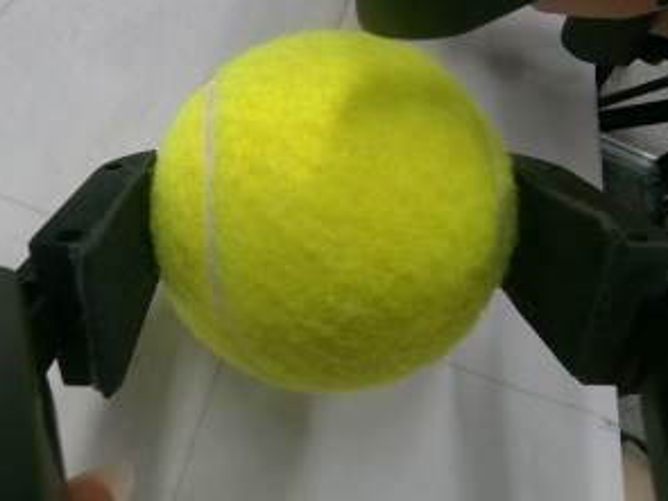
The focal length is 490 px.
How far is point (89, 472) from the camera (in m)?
0.096
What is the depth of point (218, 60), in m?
0.156
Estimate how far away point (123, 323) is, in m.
0.075
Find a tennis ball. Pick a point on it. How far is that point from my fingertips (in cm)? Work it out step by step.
Where the fingertips would meet: pixel (315, 207), depth ≈ 10.8 cm
Tennis ball: pixel (331, 193), depth ≈ 6.4 cm
Ahead = object depth - fingertip depth = 6.4 - 10.8 = -4.4 cm
Right of the fingertips ≈ 0.0 cm
Down from the fingertips ≈ 0.0 cm
Distance = sqrt(ahead^2 + right^2 + down^2) = sqrt((-4.4)^2 + 0.0^2 + 0.0^2) = 4.4 cm
